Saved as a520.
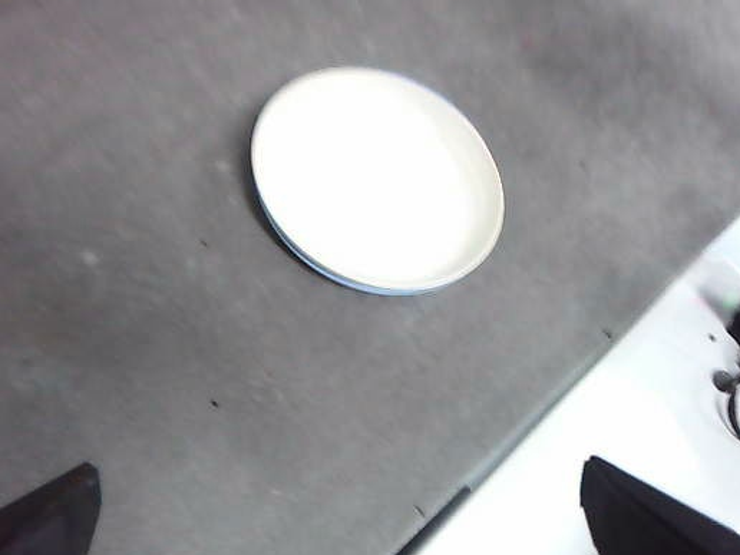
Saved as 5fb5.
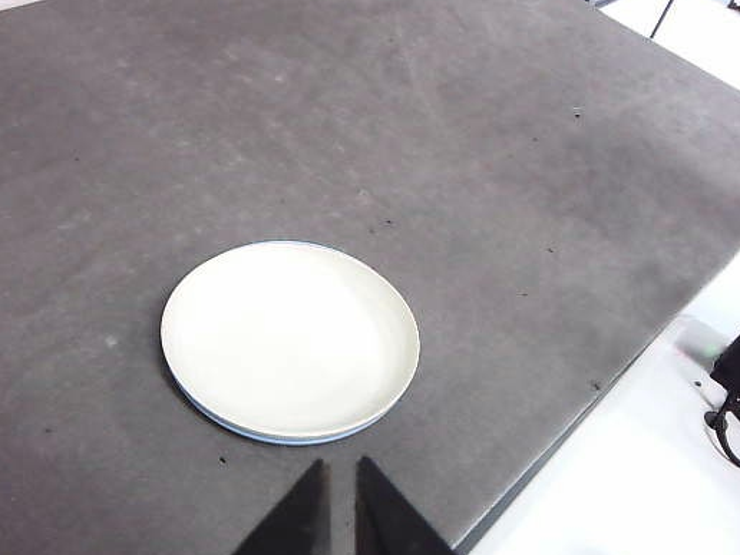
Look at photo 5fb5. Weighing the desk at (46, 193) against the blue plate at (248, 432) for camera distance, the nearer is the blue plate.
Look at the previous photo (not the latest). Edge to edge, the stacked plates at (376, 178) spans 20.1 centimetres.
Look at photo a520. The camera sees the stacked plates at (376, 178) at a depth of 52.8 centimetres.
